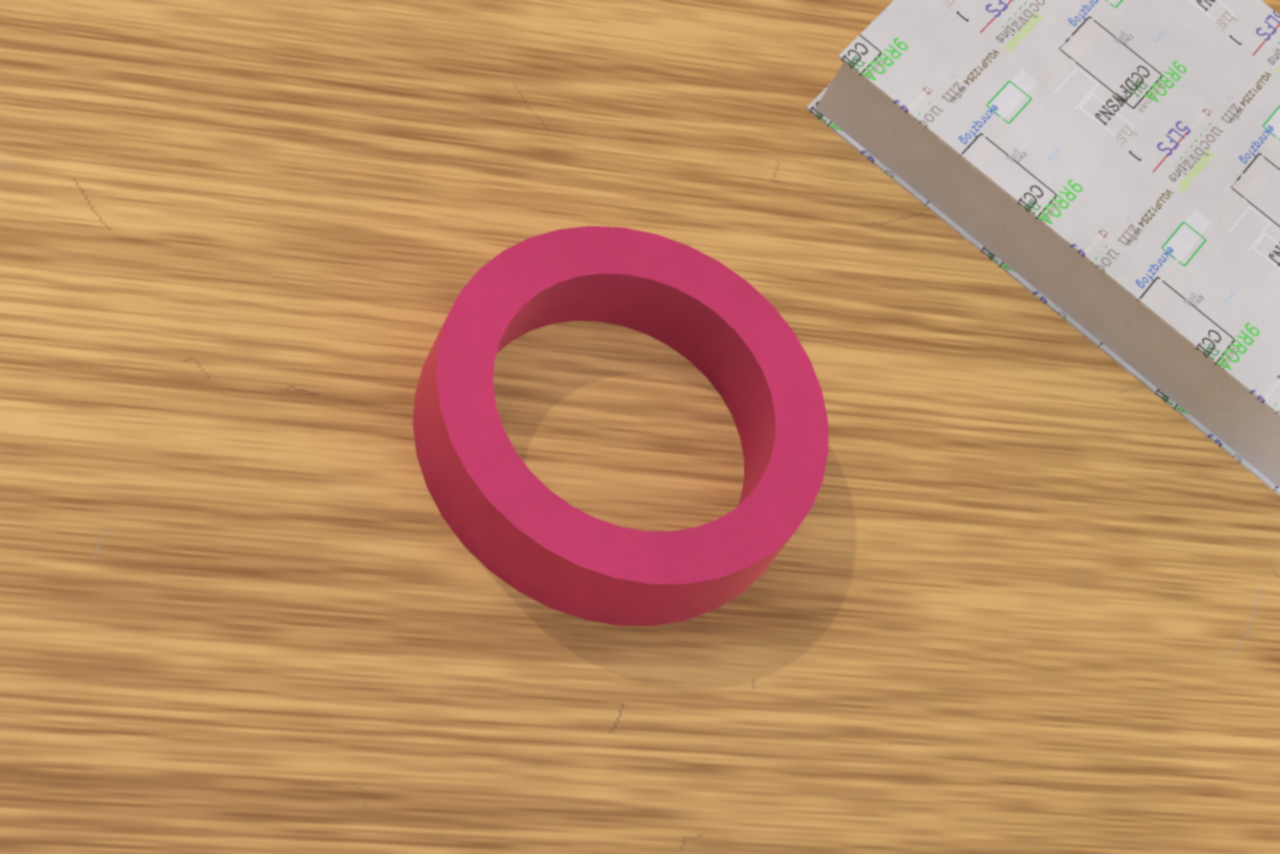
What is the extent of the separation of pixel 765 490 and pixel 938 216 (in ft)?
0.439

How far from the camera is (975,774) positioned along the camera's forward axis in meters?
0.763

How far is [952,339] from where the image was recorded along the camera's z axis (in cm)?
83.1

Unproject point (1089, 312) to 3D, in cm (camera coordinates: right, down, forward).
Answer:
(12.8, -3.3, 84.2)

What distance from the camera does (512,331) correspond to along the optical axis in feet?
2.542

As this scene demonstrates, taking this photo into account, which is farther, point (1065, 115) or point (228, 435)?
point (1065, 115)

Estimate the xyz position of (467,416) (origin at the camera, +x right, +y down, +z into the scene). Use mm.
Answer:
(-43, -3, 739)

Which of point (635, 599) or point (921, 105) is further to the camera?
point (921, 105)

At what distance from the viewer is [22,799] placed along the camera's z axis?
67.9cm

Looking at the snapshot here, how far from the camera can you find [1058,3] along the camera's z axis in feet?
2.863

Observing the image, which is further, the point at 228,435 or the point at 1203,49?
the point at 1203,49

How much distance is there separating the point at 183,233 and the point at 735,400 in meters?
0.152

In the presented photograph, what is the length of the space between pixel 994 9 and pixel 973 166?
0.059m

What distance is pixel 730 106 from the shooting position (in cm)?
84.8

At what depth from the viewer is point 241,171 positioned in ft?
2.571

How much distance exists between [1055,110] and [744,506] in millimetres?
175

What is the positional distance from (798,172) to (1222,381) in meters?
0.133

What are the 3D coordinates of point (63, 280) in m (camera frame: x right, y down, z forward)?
(-0.146, -0.037, 0.750)

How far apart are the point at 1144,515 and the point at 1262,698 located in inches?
2.36

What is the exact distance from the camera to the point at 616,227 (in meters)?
0.783

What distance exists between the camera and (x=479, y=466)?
2.405 ft
